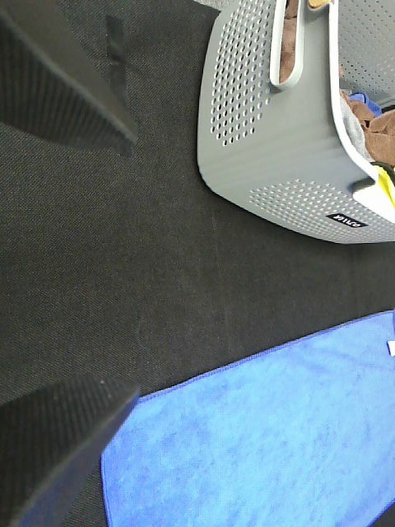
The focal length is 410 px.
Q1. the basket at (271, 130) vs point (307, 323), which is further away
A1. Point (307, 323)

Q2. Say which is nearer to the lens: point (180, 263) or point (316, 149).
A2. Point (316, 149)

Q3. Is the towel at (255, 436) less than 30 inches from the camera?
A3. Yes

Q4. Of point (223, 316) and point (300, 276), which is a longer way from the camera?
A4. Point (300, 276)

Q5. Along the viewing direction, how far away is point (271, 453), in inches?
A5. 20.3 inches

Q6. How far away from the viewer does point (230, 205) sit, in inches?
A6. 19.5 inches

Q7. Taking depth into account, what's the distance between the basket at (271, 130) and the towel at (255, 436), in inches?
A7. 14.0 inches

